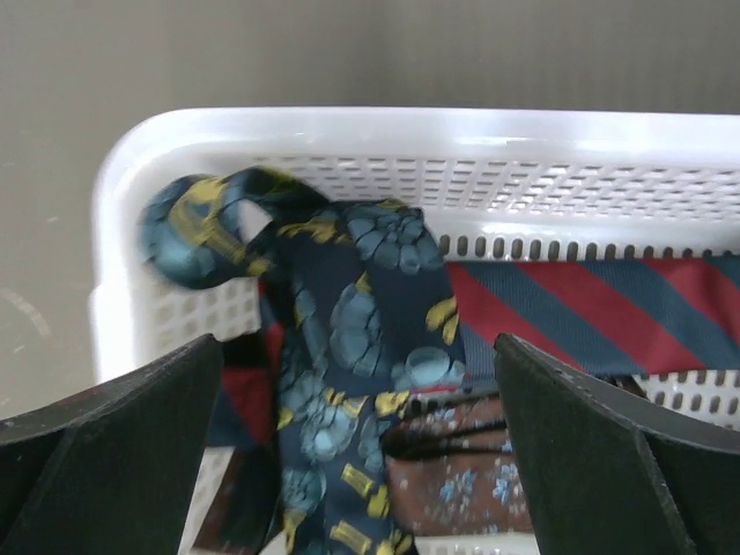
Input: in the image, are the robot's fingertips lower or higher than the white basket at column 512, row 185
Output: lower
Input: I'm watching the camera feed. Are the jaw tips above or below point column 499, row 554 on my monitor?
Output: above
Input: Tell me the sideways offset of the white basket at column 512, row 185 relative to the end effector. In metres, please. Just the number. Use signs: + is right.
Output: +0.060
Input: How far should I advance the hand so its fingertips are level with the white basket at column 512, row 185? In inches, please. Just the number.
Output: 2.4
